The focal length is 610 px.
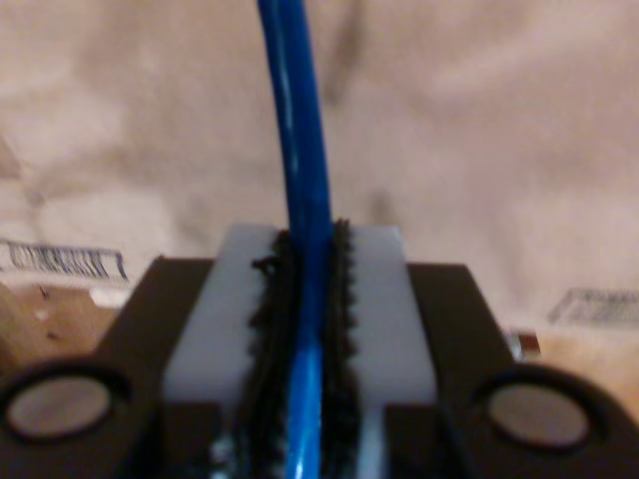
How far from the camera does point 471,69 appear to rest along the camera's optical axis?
29.1 centimetres

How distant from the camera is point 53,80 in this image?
288mm

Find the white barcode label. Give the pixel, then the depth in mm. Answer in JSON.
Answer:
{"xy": [64, 258], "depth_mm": 364}

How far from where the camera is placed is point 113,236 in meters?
0.349

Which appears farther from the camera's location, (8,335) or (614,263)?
(8,335)

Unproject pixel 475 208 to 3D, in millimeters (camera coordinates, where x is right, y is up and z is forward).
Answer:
(86, 17, 350)

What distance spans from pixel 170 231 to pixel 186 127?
0.071 m

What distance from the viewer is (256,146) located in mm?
305

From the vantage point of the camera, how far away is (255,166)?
313 millimetres

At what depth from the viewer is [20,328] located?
190.2 cm

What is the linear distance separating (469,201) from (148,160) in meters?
0.177

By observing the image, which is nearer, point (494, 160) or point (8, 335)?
point (494, 160)

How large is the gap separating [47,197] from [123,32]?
0.107 m

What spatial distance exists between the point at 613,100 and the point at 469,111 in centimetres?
7.0

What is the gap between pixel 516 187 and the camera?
0.340 metres

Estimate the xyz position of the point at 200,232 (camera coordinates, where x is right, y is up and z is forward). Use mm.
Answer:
(-72, 3, 345)

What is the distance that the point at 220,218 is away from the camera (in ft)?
1.107

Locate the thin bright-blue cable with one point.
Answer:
(300, 150)

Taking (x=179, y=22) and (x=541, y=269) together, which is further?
(x=541, y=269)
